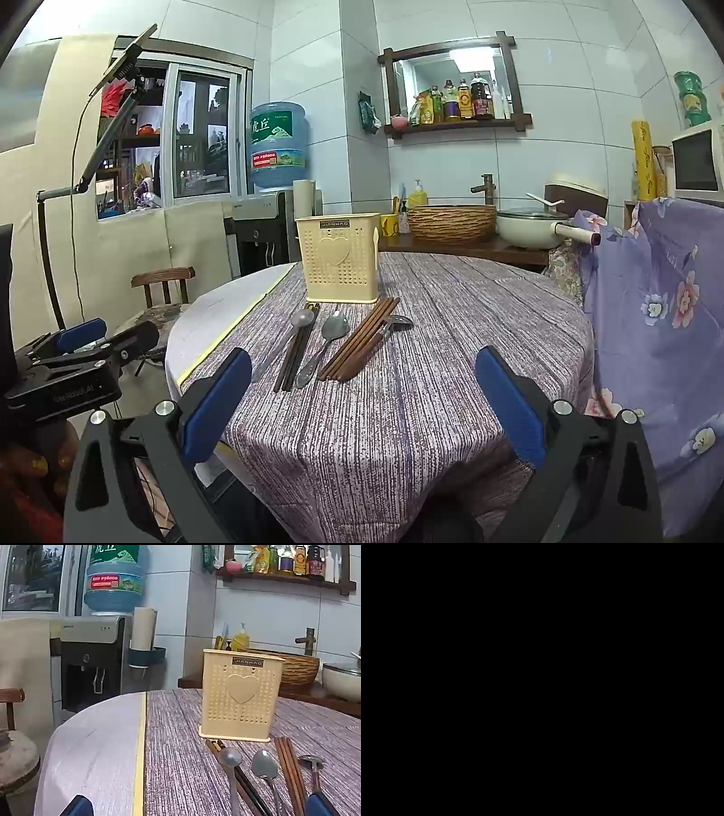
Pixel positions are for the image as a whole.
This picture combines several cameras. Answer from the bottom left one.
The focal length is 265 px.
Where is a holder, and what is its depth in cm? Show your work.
Location: (241, 694)
Edges: (202, 693), (276, 699)
Apparent size = √((276 - 202)² + (699 - 693)²) = 74 px
Actual size ≈ 13.0 cm
Distance = focal length · actual size / apparent size = 265 · 13.0 / 74 = 46.6 cm
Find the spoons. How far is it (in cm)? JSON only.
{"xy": [232, 776], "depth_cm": 33.8}
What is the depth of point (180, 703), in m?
0.681
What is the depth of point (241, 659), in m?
0.429
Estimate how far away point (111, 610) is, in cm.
98.3
